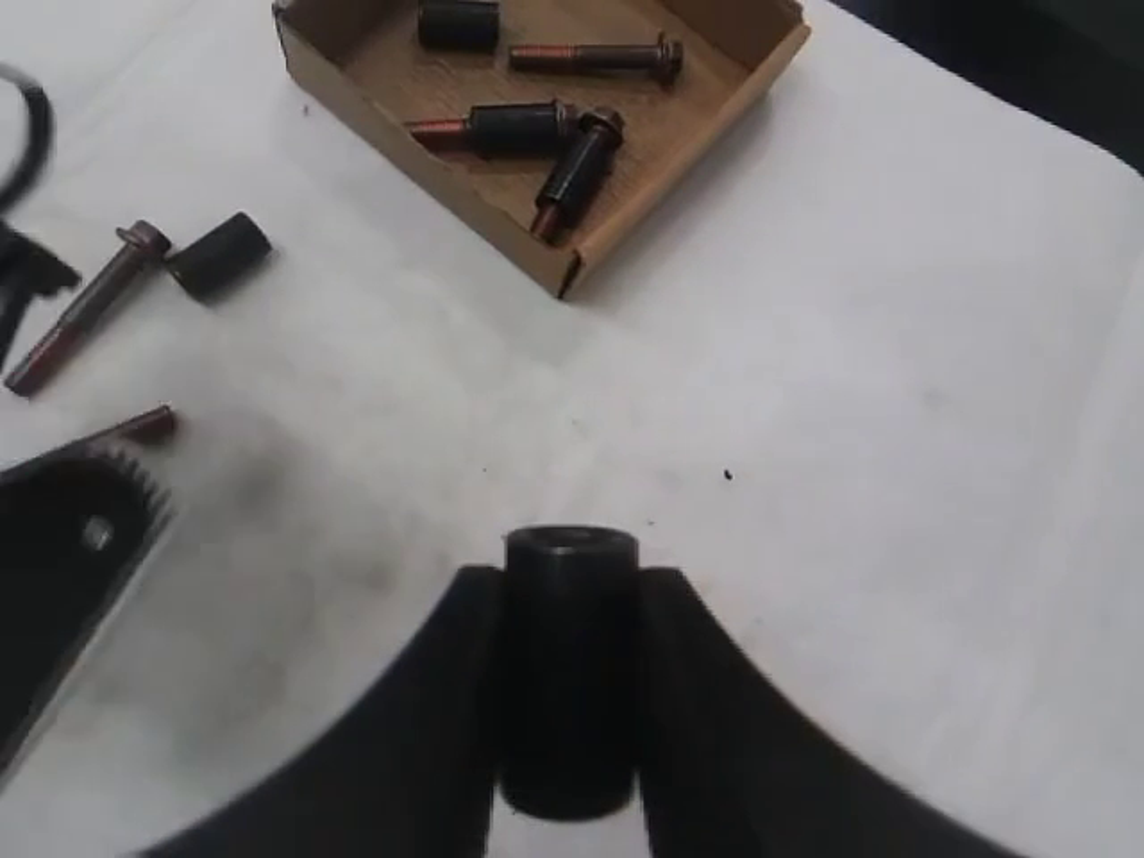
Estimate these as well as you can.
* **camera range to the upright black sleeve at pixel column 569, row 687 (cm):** 10.4
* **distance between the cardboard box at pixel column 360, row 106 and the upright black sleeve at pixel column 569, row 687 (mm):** 282
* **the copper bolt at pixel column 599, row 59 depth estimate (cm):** 37.9
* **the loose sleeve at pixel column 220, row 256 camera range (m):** 0.318
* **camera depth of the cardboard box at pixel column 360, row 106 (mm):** 334
